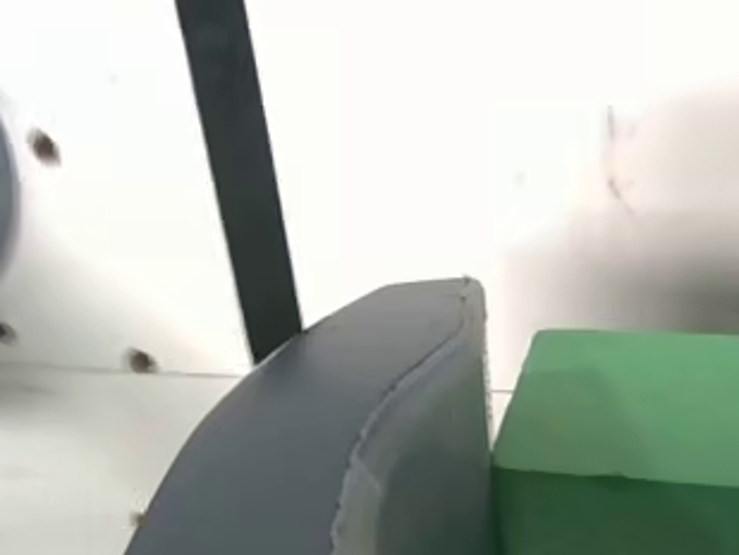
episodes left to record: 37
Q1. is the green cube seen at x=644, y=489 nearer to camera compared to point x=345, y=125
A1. Yes.

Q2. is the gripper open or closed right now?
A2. i can't tell for sure, since only one grey finger is clearly in view.

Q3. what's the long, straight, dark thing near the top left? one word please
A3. strip

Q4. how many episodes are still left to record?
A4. there are 37 episodes left to record.

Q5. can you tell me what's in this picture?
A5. a close-up of a grey gripper finger right beside a green block, with a black strip and a few small dark holes on a white surface.

